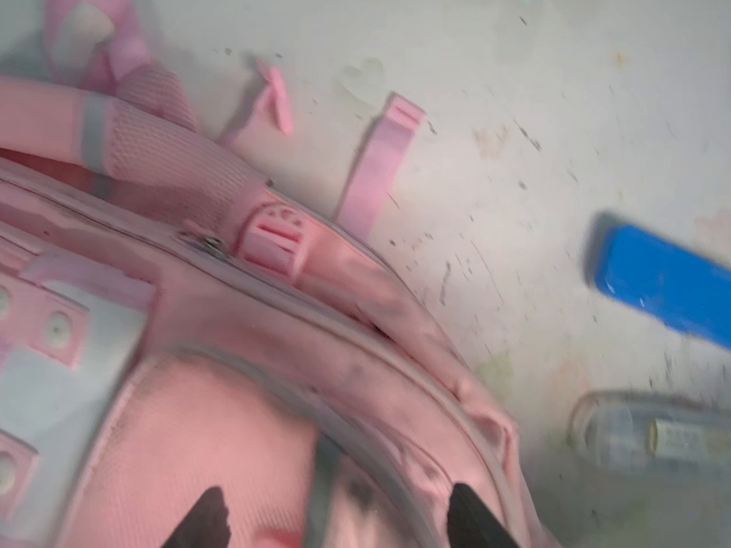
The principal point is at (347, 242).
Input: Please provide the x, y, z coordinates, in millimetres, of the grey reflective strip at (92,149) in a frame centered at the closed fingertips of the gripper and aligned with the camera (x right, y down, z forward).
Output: -121, -111, 101
